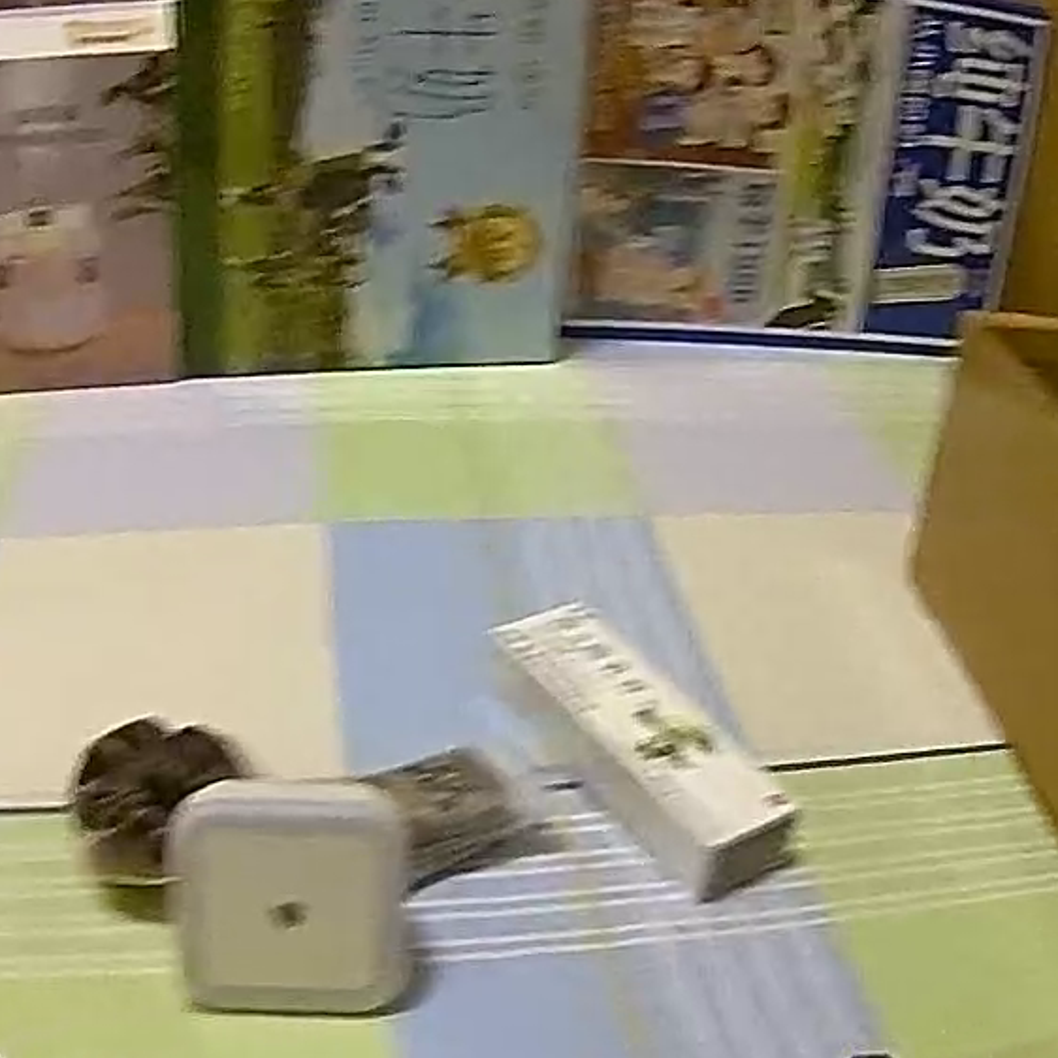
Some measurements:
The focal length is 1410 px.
In a pixel editor, which arrow, left or right, would you hold to drag a marker placed on the white square gadget over to the dark flat packet at (456, 819)?
right
After turning this image a quarter turn counterclockwise, is the white square gadget above or below the dark flat packet at (456, 819)?
below
